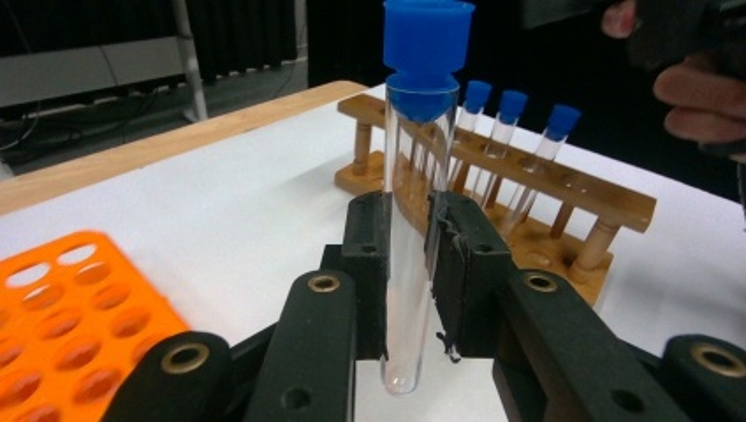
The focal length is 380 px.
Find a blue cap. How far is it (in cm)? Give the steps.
Position in the image: (426, 53)
Edges: (384, 60), (463, 60)
Size in the image = 463 − 384 = 79 px
Real size ≈ 1.2 cm
Depth = focal length × real size ÷ size in the image = 380 × 1.2 ÷ 79 = 5.8 cm
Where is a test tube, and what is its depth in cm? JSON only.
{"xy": [414, 264], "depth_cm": 8.2}
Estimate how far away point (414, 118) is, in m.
0.062
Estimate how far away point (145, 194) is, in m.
0.340
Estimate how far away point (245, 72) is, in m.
2.384
